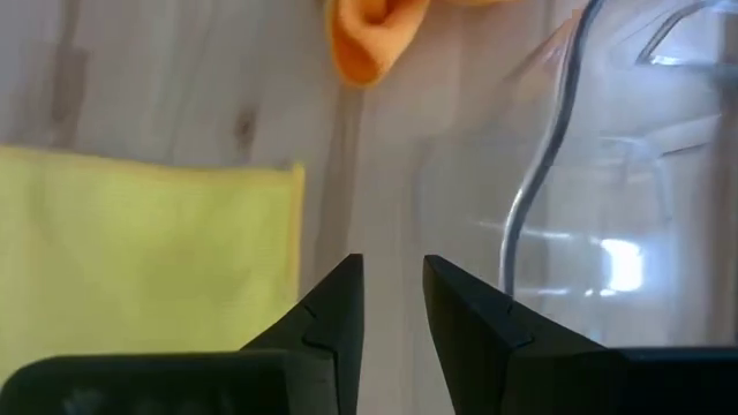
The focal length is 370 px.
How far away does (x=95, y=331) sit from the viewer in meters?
0.141

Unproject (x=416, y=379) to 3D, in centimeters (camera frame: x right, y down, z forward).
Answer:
(2.2, 7.8, 16.9)

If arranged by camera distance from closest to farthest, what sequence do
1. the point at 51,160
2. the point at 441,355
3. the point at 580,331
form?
the point at 441,355 → the point at 51,160 → the point at 580,331

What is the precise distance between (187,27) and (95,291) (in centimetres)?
11.0

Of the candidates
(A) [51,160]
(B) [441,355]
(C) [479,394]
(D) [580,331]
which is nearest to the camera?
(C) [479,394]

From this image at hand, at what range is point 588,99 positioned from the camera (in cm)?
19.6

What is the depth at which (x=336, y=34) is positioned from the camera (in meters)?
0.120

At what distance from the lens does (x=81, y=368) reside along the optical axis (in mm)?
34

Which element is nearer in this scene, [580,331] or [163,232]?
[163,232]

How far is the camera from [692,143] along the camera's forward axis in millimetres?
210

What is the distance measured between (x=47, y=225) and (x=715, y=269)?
0.324 metres

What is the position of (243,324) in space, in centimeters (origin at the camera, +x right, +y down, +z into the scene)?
(-5.0, 4.8, 15.3)

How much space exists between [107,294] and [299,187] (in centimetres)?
8.4

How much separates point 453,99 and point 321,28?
6.9 cm

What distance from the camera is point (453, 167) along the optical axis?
177mm

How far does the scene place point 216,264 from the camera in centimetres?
15.2

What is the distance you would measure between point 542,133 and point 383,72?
0.347 ft

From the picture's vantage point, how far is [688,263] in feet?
0.675

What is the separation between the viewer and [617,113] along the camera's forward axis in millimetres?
199

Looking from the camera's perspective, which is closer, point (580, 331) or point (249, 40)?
point (249, 40)

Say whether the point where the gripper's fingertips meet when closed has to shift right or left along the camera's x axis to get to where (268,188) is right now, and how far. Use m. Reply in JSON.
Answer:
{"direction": "left", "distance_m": 0.052}

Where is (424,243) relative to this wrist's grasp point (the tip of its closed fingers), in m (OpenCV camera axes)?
(0.016, -0.002, 0.063)

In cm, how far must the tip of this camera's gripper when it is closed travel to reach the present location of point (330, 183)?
6.7

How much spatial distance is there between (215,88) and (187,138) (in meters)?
0.024

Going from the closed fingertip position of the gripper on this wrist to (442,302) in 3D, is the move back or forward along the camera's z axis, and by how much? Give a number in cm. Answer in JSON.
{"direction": "back", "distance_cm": 1.9}

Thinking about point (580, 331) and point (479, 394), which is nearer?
point (479, 394)

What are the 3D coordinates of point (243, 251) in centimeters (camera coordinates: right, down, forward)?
(-5.1, 1.8, 15.4)
